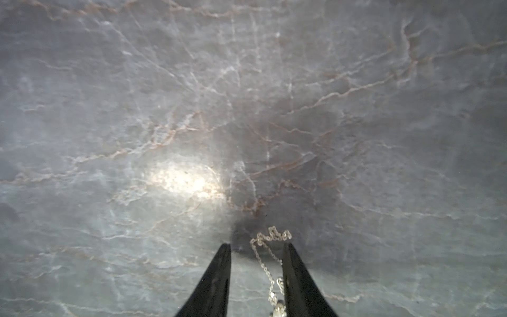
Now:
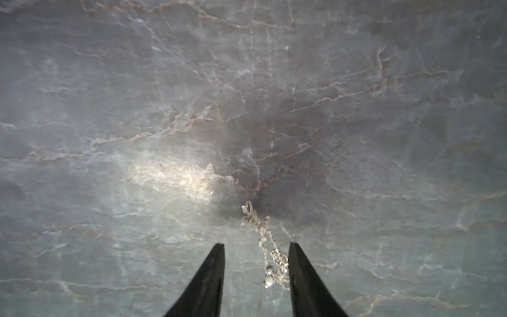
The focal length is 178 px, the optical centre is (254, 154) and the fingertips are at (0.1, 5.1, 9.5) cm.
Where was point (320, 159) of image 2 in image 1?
[330, 170]
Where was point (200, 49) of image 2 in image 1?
[174, 49]
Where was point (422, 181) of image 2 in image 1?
[475, 195]
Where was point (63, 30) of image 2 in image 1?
[33, 44]
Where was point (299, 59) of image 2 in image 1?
[294, 48]
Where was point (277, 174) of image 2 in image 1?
[277, 190]
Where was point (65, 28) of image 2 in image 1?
[35, 42]
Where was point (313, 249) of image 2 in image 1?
[327, 279]
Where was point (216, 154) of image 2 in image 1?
[203, 169]
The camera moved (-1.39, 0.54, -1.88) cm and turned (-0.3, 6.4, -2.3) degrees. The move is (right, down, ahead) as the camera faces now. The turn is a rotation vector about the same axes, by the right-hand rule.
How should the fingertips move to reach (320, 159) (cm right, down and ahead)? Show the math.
Match in image 1: (330, 170)
Lens distortion: small
Without the rotation = (330, 170) rotated by (0.3, -6.4, 2.3) degrees = (307, 171)
Shift in x = 307 − 320 = -13 px
Pixels from centre = 307 − 254 = 53 px
Depth = (focal length × move right − pixels from centre × move ahead) ÷ shift = (178 × (-1.39) − 53 × (-1.88)) ÷ (-13) = (-247.42 − (-99.64)) ÷ (-13) = -147.78 ÷ (-13) = 11.4 cm
Right of the camera = (x − centre x) × depth ÷ focal length = (320 − 254) × 11.4 ÷ 178 = 4.2 cm
Down from the camera = (y − centre y) × depth ÷ focal length = (159 − 154) × 11.4 ÷ 178 = 0.3 cm
From the fingertips = (right, down, depth) − fingertips = (4.2, 0.3, 11.4) − (0.1, 5.1, 9.5) = (4.1, -4.8, 1.9) cm
Between the fingers? no
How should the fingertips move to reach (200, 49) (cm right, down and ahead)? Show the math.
Match in image 1: (174, 49)
Lens distortion: small
Without the rotation = (174, 49) rotated by (0.3, -6.4, 2.3) degrees = (153, 38)
Shift in x = 153 − 200 = -47 px
Pixels from centre = 153 − 254 = -101 px
Depth = (focal length × move right − pixels from centre × move ahead) ÷ shift = (178 × (-1.39) − (-101) × (-1.88)) ÷ (-47) = (-247.42 − 189.88) ÷ (-47) = -437.3 ÷ (-47) = 9.3 cm
Right of the camera ≈ -2.9 cm
Down from the camera ≈ -5.1 cm
From the fingertips = (right, down, depth) − fingertips = (-2.9, -5.1, 9.3) − (0.1, 5.1, 9.5) = (-3.0, -10.2, -0.2) cm
Between the fingers? no
